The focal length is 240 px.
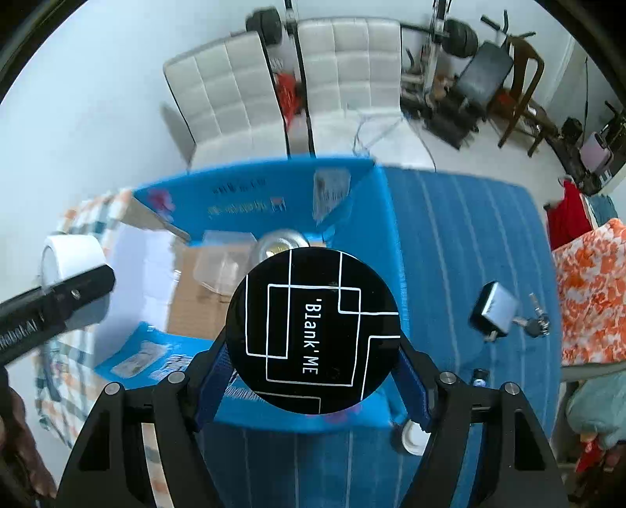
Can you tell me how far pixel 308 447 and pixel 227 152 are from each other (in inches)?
38.55

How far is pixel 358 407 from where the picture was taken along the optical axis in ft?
0.56

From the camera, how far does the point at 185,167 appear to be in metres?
1.08

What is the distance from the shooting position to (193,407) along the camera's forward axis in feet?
0.20

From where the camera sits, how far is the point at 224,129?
874 millimetres

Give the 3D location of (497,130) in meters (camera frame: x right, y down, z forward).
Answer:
(1.593, -1.144, 1.354)

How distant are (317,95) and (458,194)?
2.458ft

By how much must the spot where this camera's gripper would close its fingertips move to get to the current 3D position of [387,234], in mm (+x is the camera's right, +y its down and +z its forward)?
(69, -64, 82)

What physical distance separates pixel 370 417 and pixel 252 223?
26.4 cm

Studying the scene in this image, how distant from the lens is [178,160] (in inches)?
39.72

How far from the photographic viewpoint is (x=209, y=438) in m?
0.25

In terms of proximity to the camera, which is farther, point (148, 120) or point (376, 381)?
point (148, 120)

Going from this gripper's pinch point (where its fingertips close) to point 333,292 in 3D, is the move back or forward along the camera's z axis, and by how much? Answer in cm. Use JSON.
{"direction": "back", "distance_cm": 3.8}

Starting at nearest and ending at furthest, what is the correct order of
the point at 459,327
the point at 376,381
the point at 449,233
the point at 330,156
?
the point at 376,381, the point at 330,156, the point at 459,327, the point at 449,233

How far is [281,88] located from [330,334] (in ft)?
5.45

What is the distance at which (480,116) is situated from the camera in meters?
1.04

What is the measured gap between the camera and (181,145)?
3.283 ft

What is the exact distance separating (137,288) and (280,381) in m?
0.30

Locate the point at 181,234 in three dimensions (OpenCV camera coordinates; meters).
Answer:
(-0.195, -0.045, 0.325)

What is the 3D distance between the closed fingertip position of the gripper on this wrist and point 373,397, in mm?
108

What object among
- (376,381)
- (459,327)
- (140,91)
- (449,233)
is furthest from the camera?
(140,91)

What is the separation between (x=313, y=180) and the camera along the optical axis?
0.841 feet

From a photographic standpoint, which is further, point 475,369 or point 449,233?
point 449,233

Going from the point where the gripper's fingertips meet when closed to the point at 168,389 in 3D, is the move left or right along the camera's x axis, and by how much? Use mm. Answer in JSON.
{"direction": "left", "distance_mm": 49}

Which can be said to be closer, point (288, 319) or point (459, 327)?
point (288, 319)

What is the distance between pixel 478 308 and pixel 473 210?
6.38 inches

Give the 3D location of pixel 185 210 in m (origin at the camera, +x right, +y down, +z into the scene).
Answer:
(-0.172, -0.073, 0.293)
